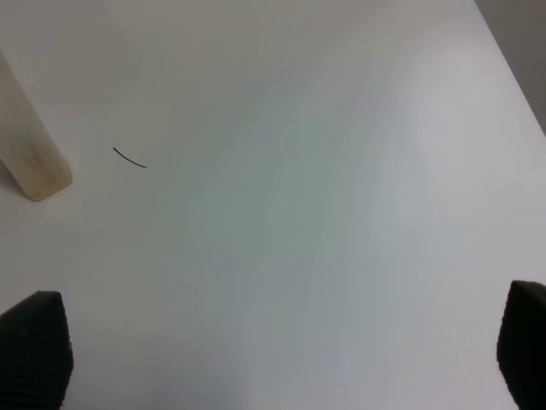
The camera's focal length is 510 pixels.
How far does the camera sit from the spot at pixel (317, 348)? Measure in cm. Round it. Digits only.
36
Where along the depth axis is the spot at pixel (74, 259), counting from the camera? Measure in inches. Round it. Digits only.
15
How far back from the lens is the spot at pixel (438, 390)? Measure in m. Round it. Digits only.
0.34
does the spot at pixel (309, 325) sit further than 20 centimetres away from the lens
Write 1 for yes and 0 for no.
1
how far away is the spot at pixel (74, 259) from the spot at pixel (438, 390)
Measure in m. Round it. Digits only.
0.28
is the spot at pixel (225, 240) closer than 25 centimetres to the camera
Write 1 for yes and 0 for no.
0
